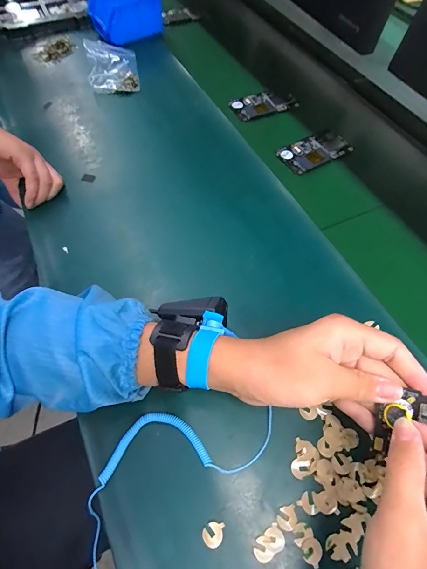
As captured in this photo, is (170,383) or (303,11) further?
(303,11)

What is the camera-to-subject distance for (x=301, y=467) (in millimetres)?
299

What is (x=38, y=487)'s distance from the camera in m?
0.42

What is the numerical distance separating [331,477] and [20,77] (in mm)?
907

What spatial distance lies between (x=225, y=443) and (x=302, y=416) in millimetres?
82

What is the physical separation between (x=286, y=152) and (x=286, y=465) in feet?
1.50

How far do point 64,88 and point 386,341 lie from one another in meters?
0.68

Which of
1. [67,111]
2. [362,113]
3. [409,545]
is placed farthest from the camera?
[362,113]

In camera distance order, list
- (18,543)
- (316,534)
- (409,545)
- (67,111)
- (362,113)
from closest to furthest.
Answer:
(409,545), (316,534), (18,543), (67,111), (362,113)

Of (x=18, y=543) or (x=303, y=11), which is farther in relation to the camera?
(x=303, y=11)

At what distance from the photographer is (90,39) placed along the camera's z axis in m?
0.64

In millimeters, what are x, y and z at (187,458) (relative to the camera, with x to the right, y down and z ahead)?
(-25, 168, 307)

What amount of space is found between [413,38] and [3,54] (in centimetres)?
83.8

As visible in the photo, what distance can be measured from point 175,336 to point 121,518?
169 mm

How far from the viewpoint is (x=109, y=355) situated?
0.899 feet

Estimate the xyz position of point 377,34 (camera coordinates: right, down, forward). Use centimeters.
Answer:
(29.3, -44.7, 56.8)

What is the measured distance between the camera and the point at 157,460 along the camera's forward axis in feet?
1.00

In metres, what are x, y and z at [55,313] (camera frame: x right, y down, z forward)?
(-0.154, 0.028, 0.309)

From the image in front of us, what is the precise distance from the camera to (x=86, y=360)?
0.904 feet

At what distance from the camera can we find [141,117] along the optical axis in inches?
23.02

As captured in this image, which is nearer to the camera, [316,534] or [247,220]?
[316,534]

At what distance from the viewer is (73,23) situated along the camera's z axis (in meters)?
0.73

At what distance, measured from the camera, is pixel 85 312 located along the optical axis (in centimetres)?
28.2
